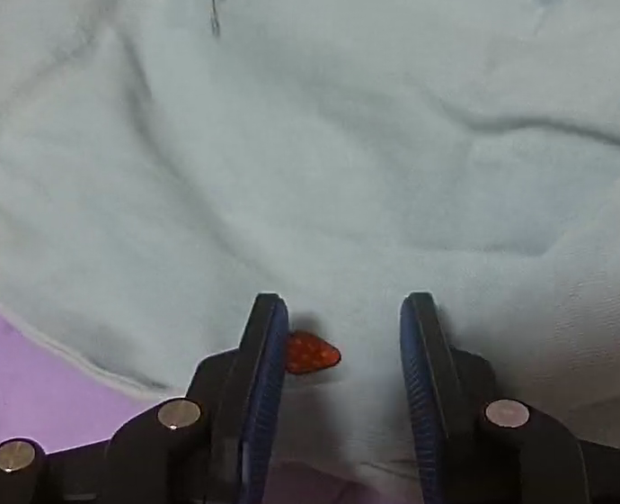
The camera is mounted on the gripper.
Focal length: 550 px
> Relative to the camera, is point (352, 354) nearer than point (217, 195)? (yes/no)
yes
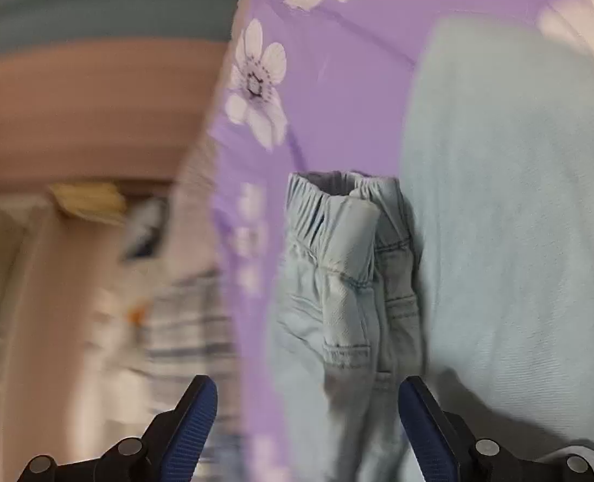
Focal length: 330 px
> Relative to the camera, is point (468, 187) nearer than point (586, 247)? (yes/no)
no
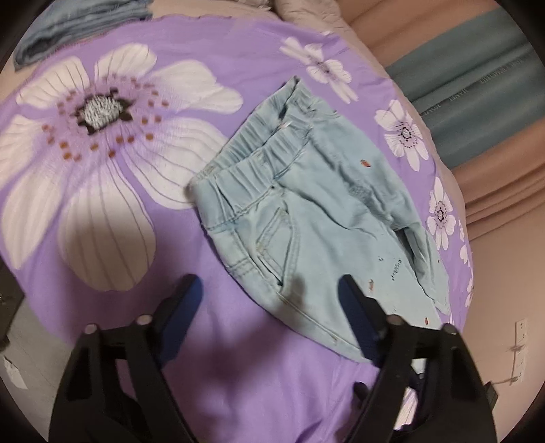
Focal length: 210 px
> Relative to the camera, is point (308, 327) nearer than point (308, 77)? (yes/no)
yes
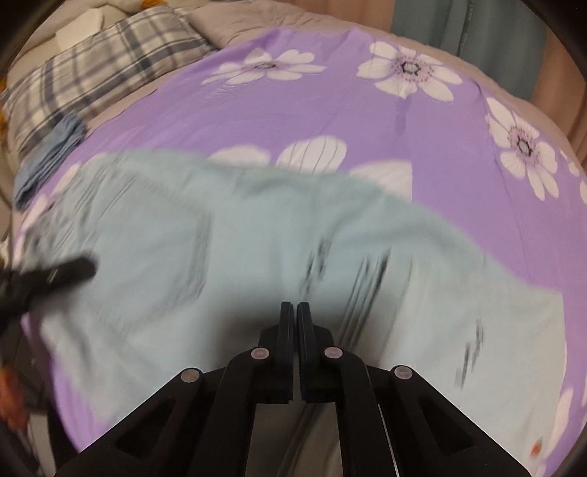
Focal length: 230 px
> Relative to the camera, is point (325, 313) nearer than point (316, 147)? (yes/no)
yes
